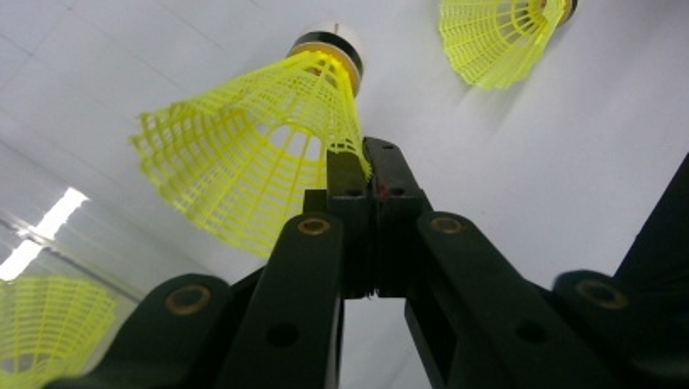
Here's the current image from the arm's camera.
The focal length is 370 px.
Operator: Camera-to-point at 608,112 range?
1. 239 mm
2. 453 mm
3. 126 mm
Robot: 1. 239 mm
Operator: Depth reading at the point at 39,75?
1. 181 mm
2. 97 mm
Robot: 1. 181 mm
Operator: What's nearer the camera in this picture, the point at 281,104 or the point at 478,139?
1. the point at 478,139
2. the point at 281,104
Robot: 2. the point at 281,104
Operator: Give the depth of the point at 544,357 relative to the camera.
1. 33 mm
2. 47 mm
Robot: 2. 47 mm
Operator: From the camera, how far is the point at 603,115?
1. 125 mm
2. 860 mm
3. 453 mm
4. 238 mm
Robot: 4. 238 mm
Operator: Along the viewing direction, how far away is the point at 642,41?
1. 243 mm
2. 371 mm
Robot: 1. 243 mm
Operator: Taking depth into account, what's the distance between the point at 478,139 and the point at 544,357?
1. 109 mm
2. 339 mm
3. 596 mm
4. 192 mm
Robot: 4. 192 mm
